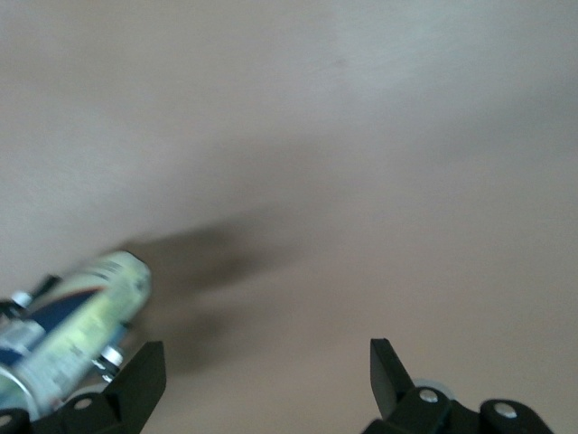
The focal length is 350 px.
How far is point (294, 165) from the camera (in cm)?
39.5
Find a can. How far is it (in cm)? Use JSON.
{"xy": [51, 344], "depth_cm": 27.7}
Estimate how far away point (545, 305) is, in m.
0.436
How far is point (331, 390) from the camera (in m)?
0.488
